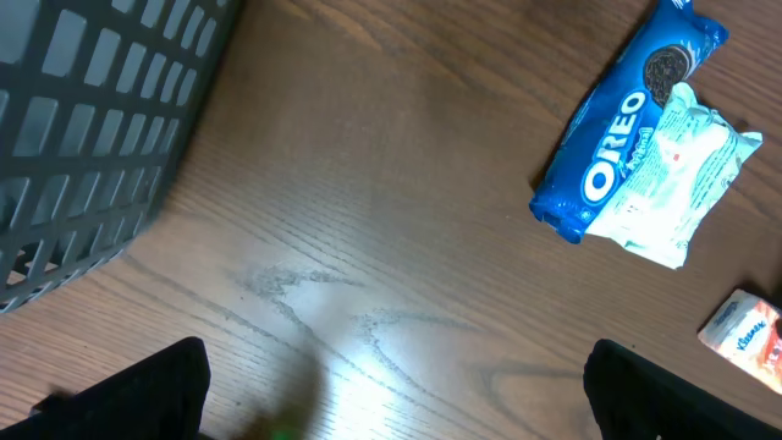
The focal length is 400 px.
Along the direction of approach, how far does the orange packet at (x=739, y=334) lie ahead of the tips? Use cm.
That'd be 17.9 centimeters.
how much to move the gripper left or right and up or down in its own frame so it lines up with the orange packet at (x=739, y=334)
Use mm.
It's 285 millimeters to the right and 153 millimeters down in the gripper's frame.
